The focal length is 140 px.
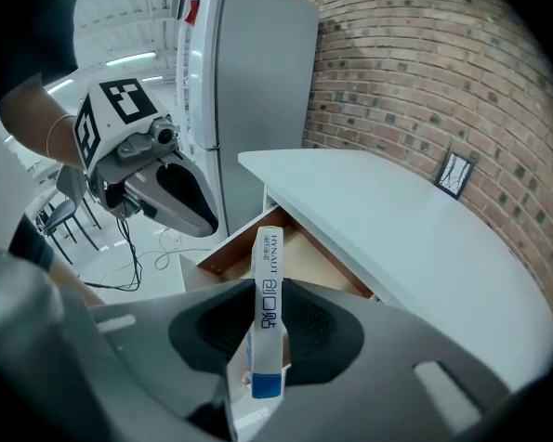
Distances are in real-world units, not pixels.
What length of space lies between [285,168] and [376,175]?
22.9 cm

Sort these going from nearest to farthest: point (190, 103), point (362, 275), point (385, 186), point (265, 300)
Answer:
1. point (265, 300)
2. point (362, 275)
3. point (385, 186)
4. point (190, 103)

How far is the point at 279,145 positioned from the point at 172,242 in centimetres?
104.2

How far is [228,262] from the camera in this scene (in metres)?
0.38

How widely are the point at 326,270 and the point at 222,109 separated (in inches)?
25.73

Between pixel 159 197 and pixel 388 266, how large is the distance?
21.8cm

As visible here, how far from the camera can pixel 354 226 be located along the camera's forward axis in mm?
134

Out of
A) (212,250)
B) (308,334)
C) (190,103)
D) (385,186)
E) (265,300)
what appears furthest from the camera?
(190,103)

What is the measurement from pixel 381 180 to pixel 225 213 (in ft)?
2.32

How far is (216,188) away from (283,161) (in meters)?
0.48

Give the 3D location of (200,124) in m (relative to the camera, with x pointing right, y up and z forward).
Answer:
(-0.323, 0.408, 0.476)

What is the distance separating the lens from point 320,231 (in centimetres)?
22.4

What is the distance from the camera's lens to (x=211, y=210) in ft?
0.52

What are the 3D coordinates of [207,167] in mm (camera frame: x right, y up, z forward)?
(-301, 233, 552)

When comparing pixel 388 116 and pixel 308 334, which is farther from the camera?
pixel 388 116

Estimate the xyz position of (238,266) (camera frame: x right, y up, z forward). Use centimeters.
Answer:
(-11.3, -13.8, 40.2)

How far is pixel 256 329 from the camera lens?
10.4 cm

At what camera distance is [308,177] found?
0.686 feet

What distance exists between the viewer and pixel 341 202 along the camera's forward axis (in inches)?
6.52

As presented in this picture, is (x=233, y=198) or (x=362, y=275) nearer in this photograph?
(x=362, y=275)

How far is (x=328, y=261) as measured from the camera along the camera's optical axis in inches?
13.69

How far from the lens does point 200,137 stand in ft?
1.73

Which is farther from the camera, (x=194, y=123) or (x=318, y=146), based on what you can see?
(x=318, y=146)
